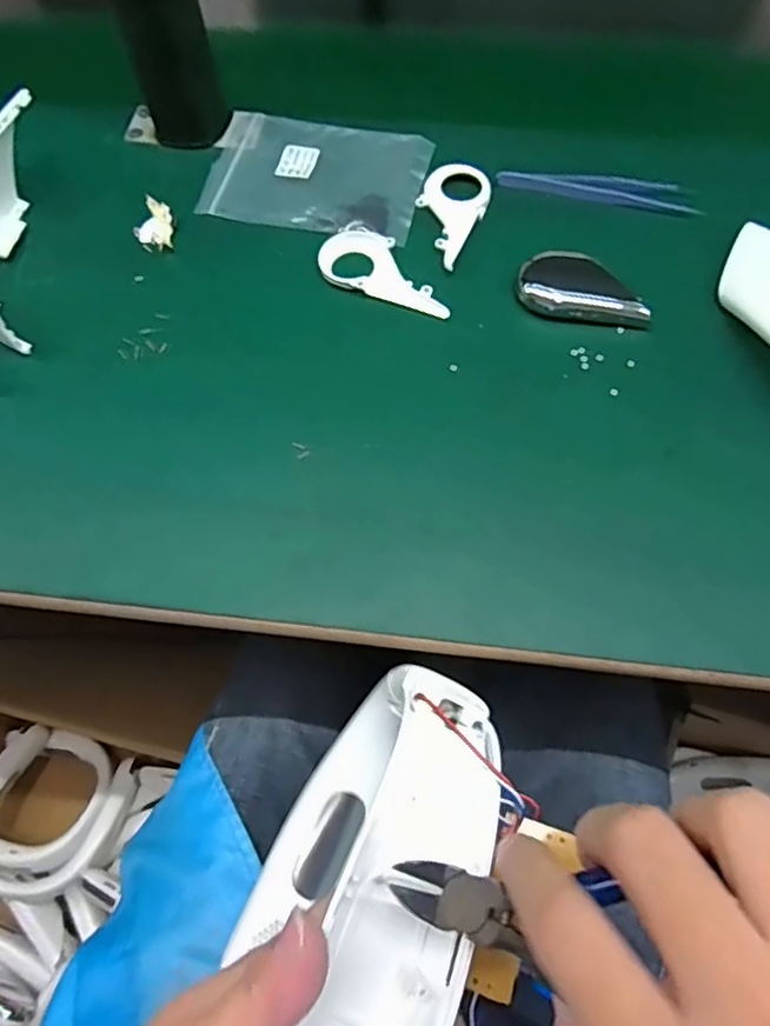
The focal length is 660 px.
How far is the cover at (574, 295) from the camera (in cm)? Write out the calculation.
Opposite edges: (515, 294), (650, 310)
Actual size ≈ 8.4 cm
Apparent size = √((650 - 515)² + (310 - 294)²) = 136 px
Distance = focal length · actual size / apparent size = 660 · 8.4 / 136 = 40.8 cm
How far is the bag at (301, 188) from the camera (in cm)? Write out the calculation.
Opposite edges: (215, 161), (419, 193)
Actual size ≈ 14.8 cm
Apparent size = √((419 - 215)² + (193 - 161)²) = 206 px
Distance = focal length · actual size / apparent size = 660 · 14.8 / 206 = 47.4 cm
